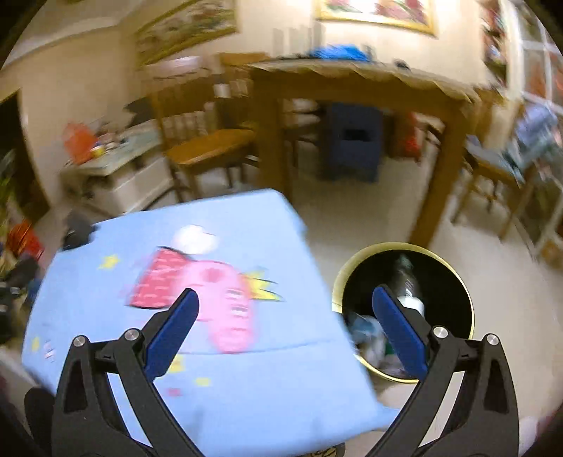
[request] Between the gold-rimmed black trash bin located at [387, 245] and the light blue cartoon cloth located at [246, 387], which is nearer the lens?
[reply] The light blue cartoon cloth.
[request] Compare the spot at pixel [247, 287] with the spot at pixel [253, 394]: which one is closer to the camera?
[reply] The spot at pixel [253, 394].
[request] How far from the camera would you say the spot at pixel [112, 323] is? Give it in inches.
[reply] 8 inches.
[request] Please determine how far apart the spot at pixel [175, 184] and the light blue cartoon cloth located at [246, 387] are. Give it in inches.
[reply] 45 inches.
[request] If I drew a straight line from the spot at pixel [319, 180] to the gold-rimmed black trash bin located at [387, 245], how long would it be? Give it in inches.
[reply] 46 inches.
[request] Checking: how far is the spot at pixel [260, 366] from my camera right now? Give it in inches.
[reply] 7 inches.
